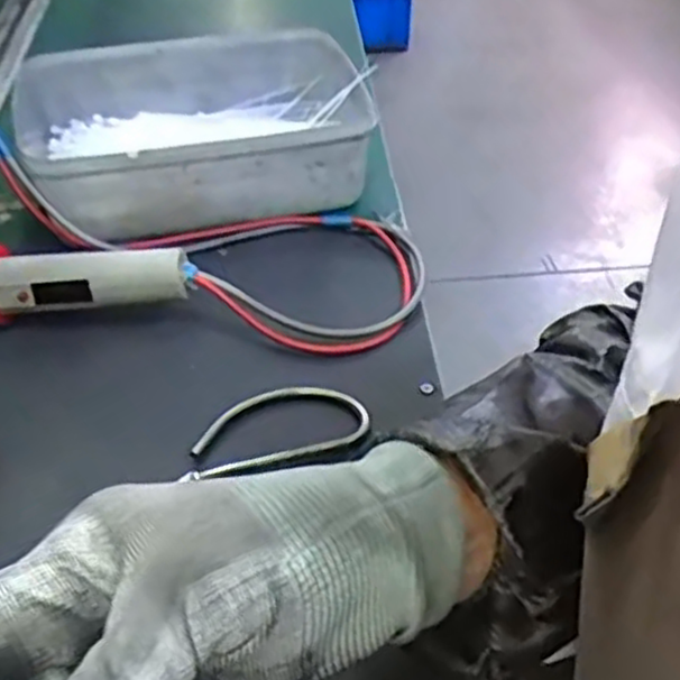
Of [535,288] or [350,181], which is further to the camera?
[535,288]

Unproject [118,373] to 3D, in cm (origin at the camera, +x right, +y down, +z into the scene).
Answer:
(-12.3, 1.8, 47.3)

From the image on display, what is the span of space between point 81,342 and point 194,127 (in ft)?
0.789

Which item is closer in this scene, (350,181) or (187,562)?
(187,562)

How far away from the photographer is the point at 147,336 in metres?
0.475

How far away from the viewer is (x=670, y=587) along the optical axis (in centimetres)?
18.8

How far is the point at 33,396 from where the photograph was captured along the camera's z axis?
46.3 centimetres

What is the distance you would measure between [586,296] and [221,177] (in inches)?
49.35

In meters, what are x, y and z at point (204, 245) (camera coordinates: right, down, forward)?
(-0.086, -0.060, 0.537)

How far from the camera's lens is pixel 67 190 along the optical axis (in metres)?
0.505

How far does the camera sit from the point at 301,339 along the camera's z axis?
0.473 m

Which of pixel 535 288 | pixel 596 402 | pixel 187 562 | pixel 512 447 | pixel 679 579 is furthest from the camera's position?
pixel 535 288

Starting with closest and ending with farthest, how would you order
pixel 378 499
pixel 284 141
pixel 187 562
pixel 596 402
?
pixel 187 562, pixel 378 499, pixel 596 402, pixel 284 141

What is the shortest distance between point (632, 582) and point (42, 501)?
0.310 m

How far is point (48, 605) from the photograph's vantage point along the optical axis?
22.4 cm

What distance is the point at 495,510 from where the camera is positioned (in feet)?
0.866

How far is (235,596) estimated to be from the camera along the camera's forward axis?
21.2 centimetres

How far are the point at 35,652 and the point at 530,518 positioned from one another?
0.150 meters

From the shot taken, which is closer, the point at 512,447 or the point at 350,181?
the point at 512,447

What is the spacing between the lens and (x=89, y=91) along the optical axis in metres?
0.622

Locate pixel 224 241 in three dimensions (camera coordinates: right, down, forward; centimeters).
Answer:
(-7.4, -6.3, 54.3)

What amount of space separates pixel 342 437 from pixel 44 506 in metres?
0.151

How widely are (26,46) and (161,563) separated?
71.1 centimetres
